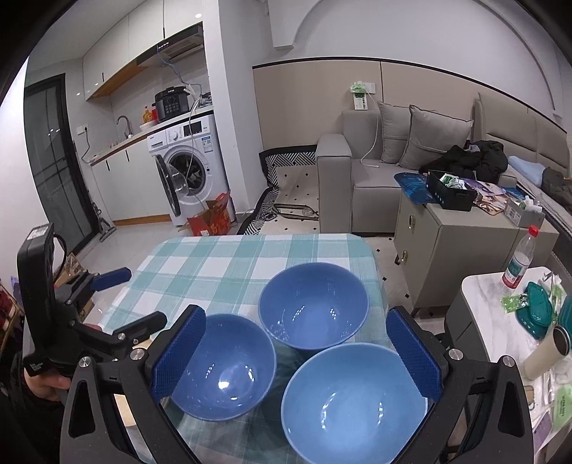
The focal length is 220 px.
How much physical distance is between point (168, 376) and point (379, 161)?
1664mm

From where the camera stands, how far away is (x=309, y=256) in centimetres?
54.6

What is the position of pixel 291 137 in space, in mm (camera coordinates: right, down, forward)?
(-46, -949, 1728)

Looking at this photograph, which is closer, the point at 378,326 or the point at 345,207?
the point at 378,326

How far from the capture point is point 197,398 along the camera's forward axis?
24.5 centimetres

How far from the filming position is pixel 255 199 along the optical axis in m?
1.691

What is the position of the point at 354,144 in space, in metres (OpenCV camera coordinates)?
(0.451, -0.796, 1.526)

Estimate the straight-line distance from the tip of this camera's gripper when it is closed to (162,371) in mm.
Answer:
86

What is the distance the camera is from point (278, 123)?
1668 mm

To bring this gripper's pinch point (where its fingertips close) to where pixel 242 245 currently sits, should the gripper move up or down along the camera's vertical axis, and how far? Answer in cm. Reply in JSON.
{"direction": "up", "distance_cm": 4.1}

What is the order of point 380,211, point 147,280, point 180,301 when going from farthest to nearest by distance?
point 380,211, point 147,280, point 180,301

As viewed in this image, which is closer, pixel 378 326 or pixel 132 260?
pixel 378 326

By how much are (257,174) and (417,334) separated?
1780mm

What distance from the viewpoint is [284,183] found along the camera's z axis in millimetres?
1982

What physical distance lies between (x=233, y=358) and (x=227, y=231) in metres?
1.351

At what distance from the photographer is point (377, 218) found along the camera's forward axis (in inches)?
47.76

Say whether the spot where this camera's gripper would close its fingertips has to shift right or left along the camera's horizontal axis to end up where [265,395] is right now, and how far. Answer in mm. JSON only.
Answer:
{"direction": "left", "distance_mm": 37}

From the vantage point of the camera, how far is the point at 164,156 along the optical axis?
1.341 meters

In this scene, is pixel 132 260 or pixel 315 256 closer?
pixel 315 256

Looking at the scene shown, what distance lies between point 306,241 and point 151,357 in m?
0.546

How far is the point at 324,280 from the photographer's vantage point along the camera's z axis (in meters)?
0.391

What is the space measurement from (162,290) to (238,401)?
37.1 cm

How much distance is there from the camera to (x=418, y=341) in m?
0.078

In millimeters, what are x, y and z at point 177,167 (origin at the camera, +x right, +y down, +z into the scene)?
(-905, -611, 1413)

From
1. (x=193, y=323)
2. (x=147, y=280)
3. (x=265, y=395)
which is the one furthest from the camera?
(x=147, y=280)

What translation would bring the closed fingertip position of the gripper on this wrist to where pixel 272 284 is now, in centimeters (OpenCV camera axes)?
(-4.1, 2.6, 24.1)

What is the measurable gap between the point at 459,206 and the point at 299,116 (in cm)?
150.4
